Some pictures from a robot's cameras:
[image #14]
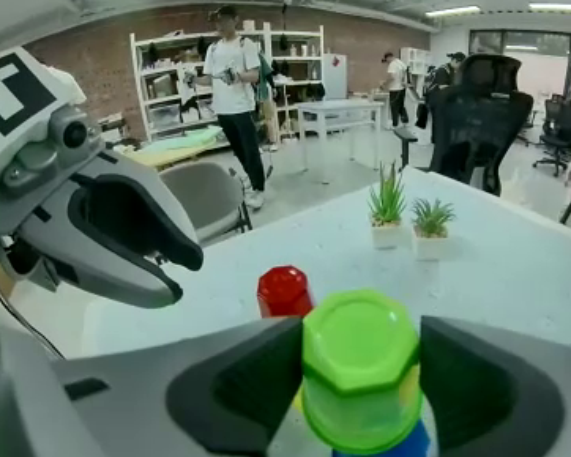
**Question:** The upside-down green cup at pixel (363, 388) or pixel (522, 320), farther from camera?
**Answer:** pixel (522, 320)

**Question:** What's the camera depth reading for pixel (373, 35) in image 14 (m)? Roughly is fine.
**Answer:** approximately 3.9 m

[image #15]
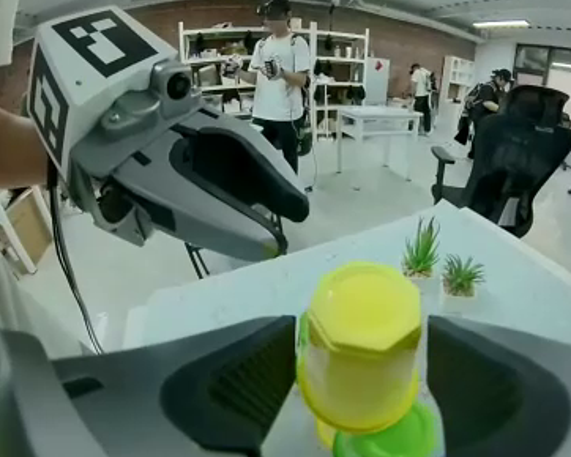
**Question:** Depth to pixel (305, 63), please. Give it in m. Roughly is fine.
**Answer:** approximately 1.4 m

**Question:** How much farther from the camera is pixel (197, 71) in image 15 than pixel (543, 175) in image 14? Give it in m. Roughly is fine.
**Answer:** 1.4 m

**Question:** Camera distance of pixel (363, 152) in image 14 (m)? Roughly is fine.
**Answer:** approximately 3.2 m

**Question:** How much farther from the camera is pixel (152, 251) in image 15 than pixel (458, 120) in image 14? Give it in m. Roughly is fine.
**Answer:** 1.2 m

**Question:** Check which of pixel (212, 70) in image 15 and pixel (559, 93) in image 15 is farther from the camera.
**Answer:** pixel (212, 70) in image 15

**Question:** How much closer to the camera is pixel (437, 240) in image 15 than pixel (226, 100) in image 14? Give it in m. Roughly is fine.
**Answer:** 1.4 m

